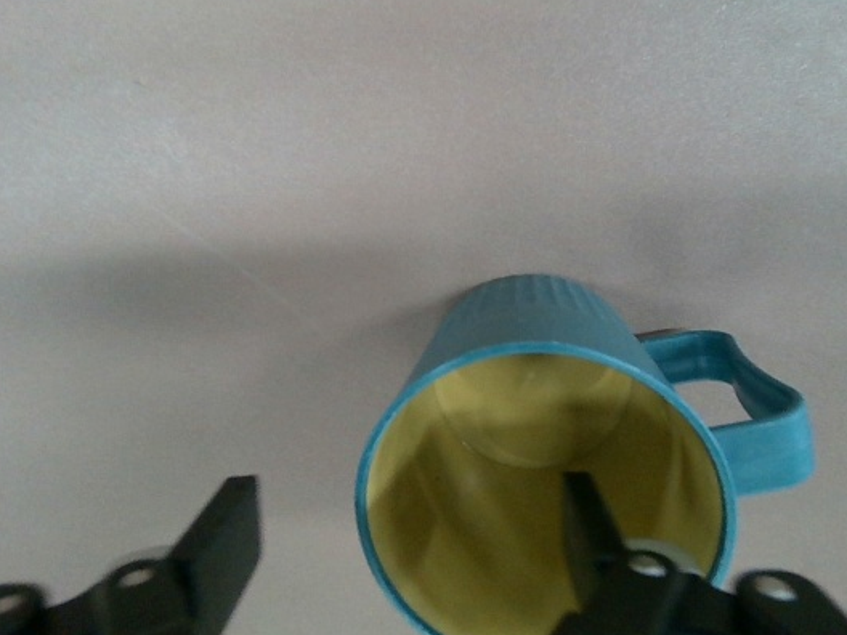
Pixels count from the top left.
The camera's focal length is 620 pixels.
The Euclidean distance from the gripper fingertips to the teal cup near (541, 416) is 6.7 cm.
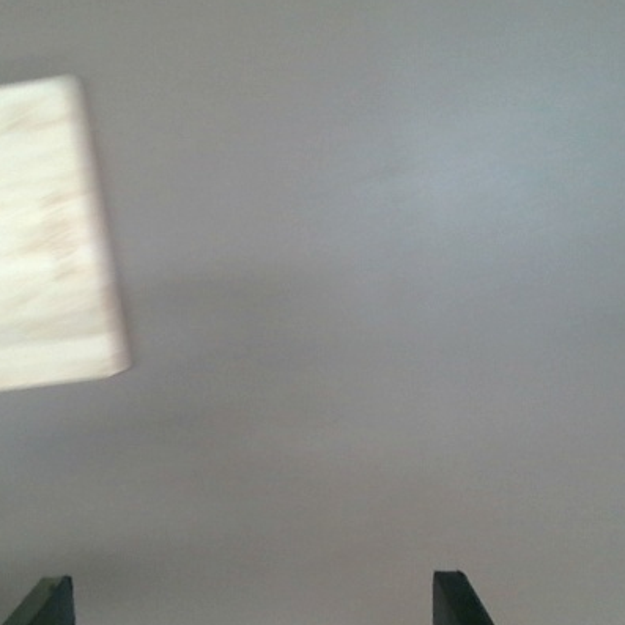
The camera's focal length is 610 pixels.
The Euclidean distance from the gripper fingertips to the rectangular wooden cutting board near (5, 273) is 43.4 cm.
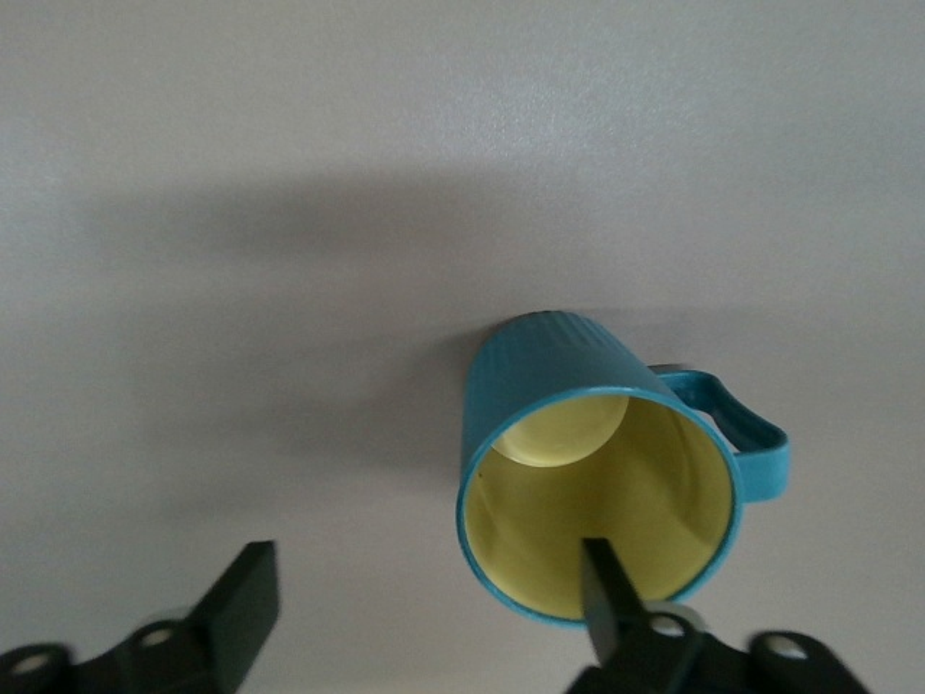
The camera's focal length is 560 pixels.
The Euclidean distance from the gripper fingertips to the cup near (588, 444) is 11.0 cm.
